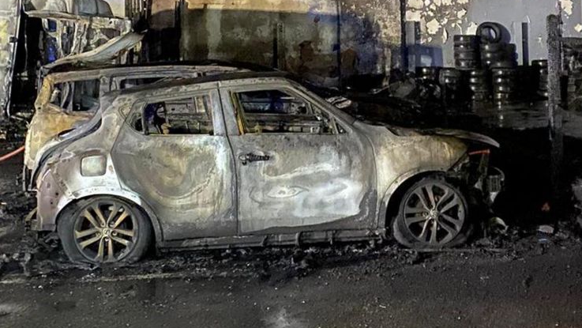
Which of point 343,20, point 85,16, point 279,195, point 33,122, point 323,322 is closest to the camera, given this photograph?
point 323,322

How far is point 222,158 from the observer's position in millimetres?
6821

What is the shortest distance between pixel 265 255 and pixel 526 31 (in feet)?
47.7

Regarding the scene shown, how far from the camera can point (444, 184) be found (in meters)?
7.07

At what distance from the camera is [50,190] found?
6814 millimetres

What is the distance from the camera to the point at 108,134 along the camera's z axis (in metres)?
6.83

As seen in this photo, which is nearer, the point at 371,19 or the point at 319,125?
the point at 319,125

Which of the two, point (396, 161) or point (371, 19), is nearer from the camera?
point (396, 161)

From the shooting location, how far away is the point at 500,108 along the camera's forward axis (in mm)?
16902

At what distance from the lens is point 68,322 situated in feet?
18.7

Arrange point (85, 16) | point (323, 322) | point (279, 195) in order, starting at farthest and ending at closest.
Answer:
point (85, 16), point (279, 195), point (323, 322)

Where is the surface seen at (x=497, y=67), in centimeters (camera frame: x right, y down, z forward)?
(454, -212, 1764)

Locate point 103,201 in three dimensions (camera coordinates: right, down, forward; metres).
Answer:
(-1.59, 0.32, 6.81)

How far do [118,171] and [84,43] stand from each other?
27.0 ft

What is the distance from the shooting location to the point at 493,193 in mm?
7322

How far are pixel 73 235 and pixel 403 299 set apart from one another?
112 inches

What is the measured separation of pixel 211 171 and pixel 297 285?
1255 millimetres

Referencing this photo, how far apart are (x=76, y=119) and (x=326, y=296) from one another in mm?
4277

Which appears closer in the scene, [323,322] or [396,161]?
[323,322]

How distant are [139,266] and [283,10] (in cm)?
1341

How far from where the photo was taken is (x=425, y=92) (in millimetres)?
17109

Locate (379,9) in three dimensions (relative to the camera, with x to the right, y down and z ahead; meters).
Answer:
(2.15, -3.74, 19.42)

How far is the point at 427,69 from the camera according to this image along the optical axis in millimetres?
18326
